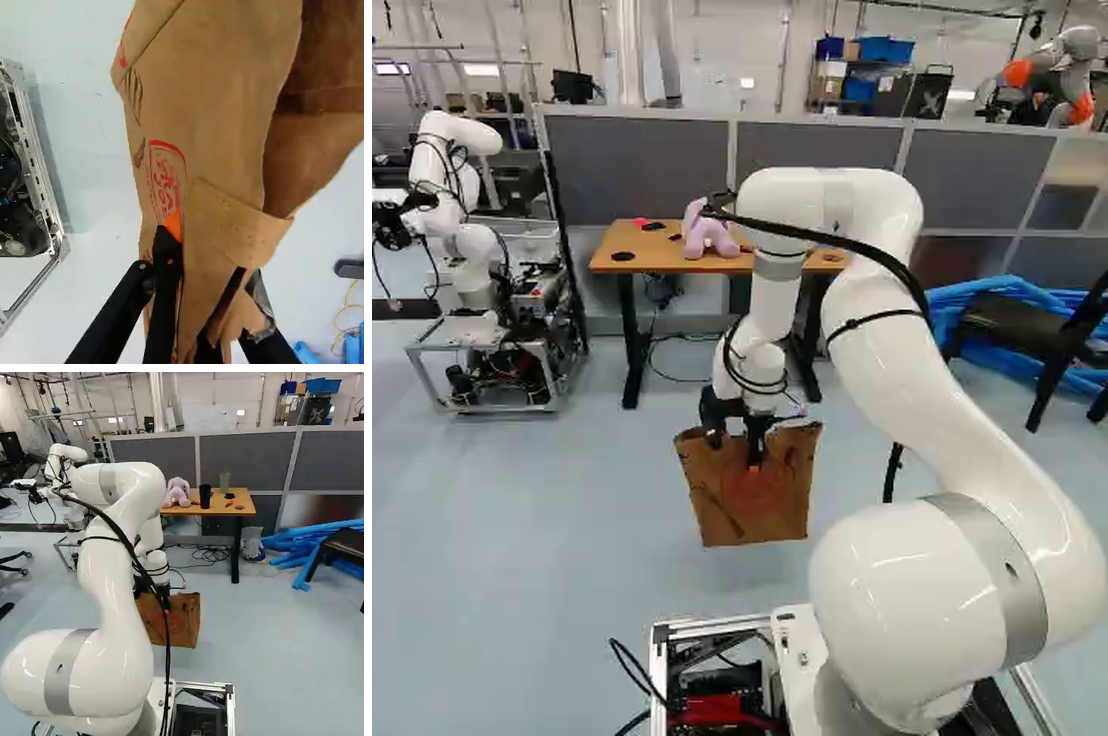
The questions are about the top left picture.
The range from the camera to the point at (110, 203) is 60.6 cm.
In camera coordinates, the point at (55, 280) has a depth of 70.7 cm.
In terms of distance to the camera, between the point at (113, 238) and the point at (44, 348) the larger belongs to the point at (44, 348).
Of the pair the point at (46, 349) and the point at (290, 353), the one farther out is the point at (46, 349).
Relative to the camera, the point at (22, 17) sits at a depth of 44.3 cm.
